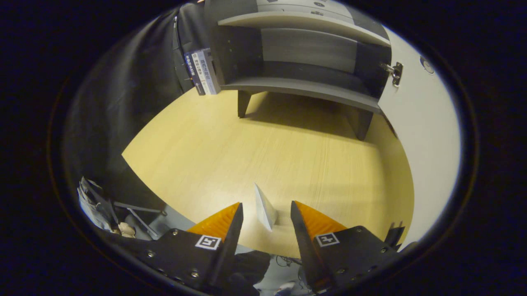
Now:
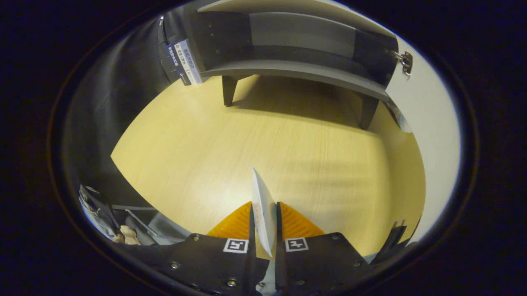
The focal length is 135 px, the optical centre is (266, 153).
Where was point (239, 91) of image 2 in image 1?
[252, 104]
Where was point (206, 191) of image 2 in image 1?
[218, 190]
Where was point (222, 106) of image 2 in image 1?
[235, 117]
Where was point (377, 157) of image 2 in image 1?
[373, 165]
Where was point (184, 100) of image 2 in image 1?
[199, 109]
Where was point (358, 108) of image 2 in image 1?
[355, 121]
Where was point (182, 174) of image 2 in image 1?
[196, 174]
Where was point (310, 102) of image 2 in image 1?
[313, 117]
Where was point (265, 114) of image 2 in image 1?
[274, 126]
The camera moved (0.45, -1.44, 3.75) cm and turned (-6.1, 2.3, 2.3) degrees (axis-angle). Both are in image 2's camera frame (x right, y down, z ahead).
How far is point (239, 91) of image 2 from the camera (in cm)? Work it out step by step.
Match in image 1: (252, 104)
Lens distortion: too large to triangulate
Estimated depth: about 34.8 cm
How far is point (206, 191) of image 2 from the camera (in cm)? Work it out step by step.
Match in image 1: (218, 190)
Lens distortion: too large to triangulate
Estimated depth: about 20.9 cm
